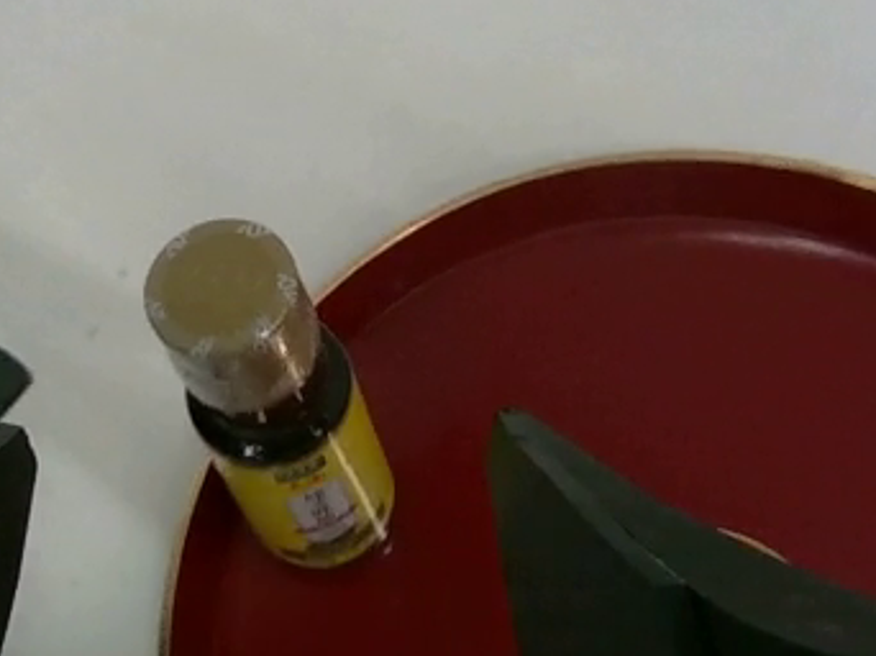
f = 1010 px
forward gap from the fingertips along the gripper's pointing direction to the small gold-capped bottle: 3.0 cm.
